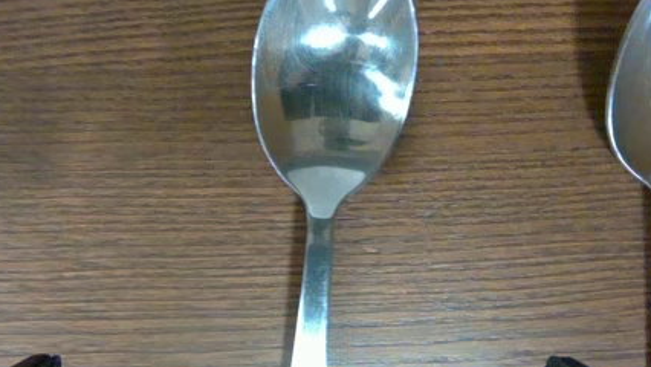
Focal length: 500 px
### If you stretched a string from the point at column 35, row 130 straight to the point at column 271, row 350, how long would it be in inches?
roughly 3.6 inches

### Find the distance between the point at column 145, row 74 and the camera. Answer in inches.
5.3 inches from the camera.

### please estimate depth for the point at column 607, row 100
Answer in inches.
The depth is 5.4 inches.

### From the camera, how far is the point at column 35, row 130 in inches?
The depth is 5.2 inches.

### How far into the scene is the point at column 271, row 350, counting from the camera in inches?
Depth: 5.7 inches.

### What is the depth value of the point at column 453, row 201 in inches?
It's roughly 5.7 inches from the lens.

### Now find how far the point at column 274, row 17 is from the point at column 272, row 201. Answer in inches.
Estimated: 1.9 inches.

